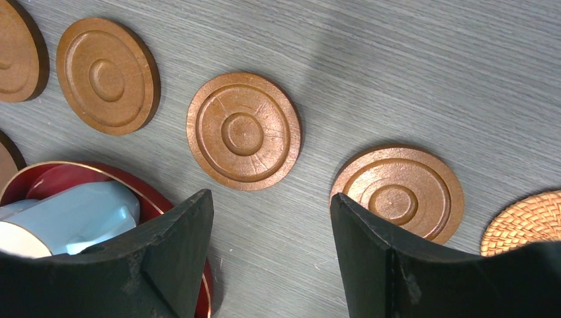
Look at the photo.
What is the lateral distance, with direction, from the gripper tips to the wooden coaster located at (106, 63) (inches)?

Estimate: 6.3 inches left.

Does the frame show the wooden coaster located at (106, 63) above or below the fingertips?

In the frame, the wooden coaster located at (106, 63) is above the fingertips.

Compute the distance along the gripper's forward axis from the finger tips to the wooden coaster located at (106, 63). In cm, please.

16.5 centimeters more.

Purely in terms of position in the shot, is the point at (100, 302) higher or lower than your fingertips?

In the shot, the point at (100, 302) appears lower than the fingertips.

